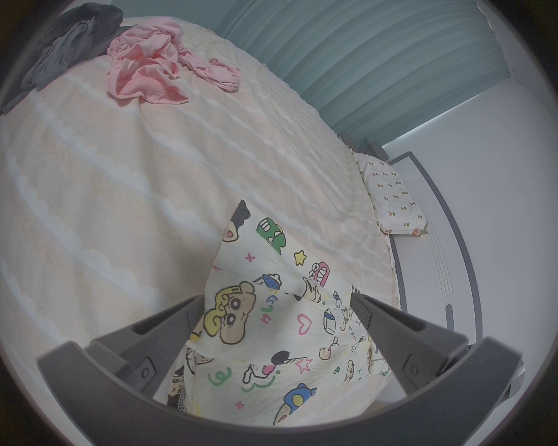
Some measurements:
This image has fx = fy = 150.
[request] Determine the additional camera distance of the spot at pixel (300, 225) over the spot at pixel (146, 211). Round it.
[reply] by 6 inches
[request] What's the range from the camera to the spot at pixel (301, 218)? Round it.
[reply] I'd say 10 inches.
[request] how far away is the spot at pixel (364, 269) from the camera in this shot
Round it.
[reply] About 15 inches.
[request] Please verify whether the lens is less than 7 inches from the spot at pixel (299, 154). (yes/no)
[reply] No
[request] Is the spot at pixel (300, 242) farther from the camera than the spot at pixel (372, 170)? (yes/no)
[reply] No
